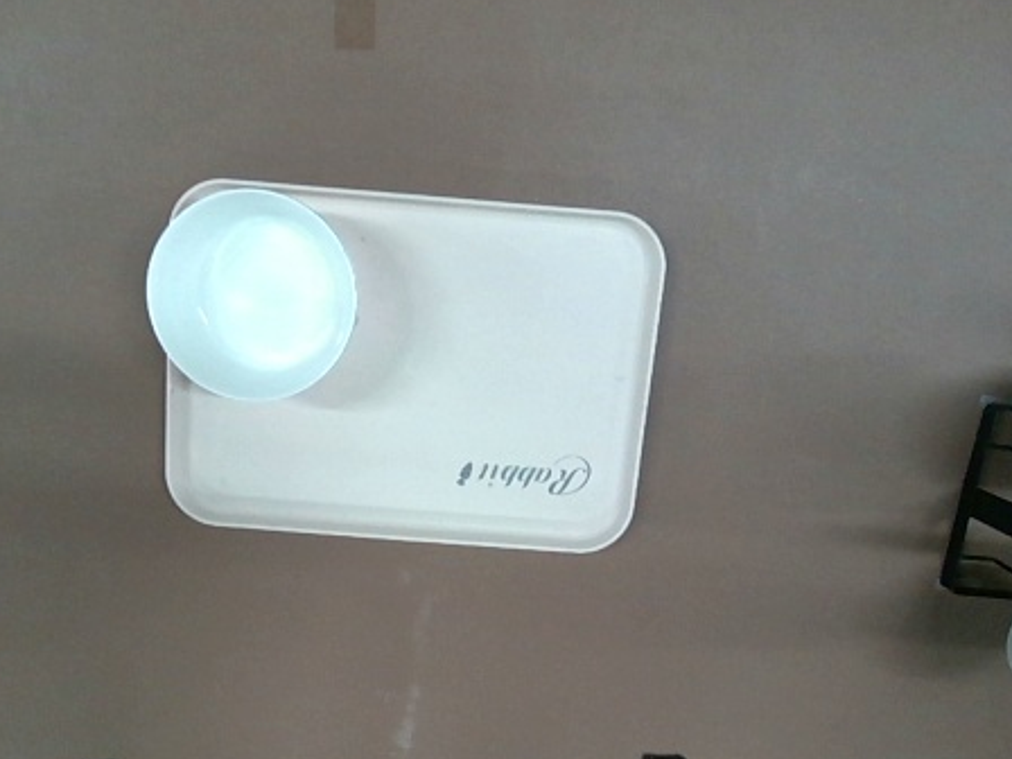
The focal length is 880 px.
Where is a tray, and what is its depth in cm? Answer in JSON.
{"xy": [475, 416], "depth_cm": 56.9}
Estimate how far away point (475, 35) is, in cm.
51.9
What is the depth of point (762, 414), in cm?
57.1
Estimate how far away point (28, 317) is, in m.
0.555
